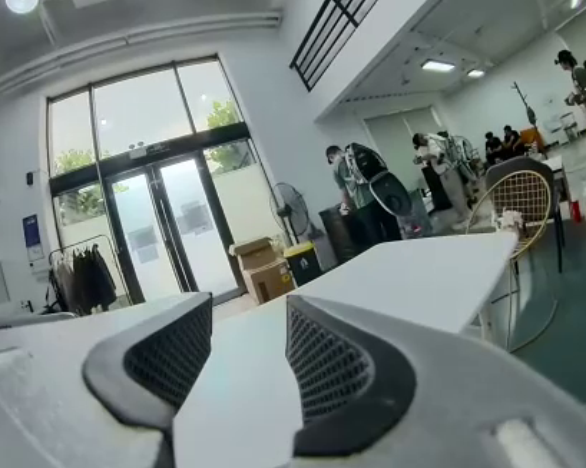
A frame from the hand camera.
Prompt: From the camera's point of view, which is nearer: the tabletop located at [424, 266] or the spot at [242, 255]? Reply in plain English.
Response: The tabletop located at [424, 266] is nearer the lens.

